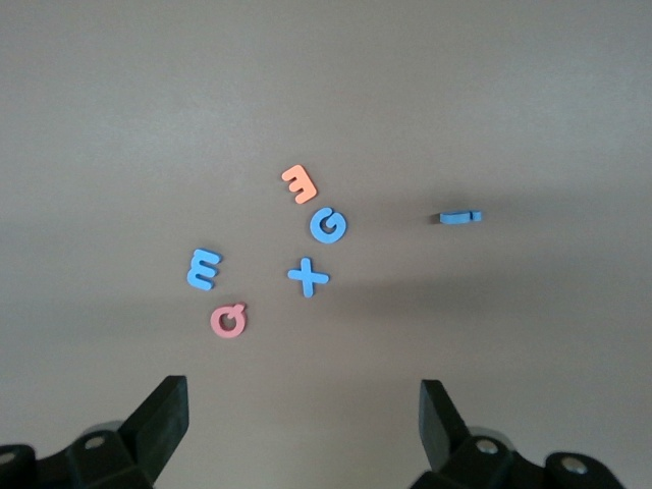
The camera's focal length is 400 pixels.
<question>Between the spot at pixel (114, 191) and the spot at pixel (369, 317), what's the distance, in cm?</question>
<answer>26.9 cm.</answer>
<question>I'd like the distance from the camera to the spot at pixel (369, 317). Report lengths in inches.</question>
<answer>15.3 in.</answer>
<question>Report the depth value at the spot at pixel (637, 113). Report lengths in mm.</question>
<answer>351 mm.</answer>
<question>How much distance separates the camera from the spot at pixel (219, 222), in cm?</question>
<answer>37.1 cm.</answer>
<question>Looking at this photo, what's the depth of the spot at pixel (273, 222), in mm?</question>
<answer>370 mm.</answer>
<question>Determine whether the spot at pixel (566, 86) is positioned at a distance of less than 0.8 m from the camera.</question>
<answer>Yes.</answer>
